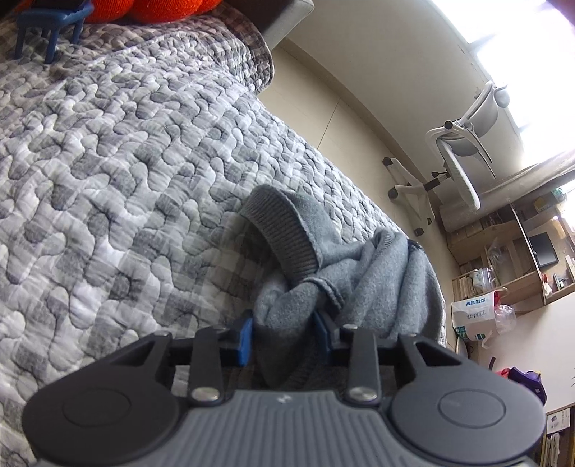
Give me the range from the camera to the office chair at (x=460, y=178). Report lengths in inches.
48.4 inches
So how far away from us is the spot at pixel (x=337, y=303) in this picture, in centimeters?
14.5 centimeters
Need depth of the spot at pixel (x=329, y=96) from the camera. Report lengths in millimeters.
1577 millimeters
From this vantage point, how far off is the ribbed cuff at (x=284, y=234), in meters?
0.173 meters
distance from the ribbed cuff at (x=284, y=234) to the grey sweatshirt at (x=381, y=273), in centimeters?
6.8 centimeters
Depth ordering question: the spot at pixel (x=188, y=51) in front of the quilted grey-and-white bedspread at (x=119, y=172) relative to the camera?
nope
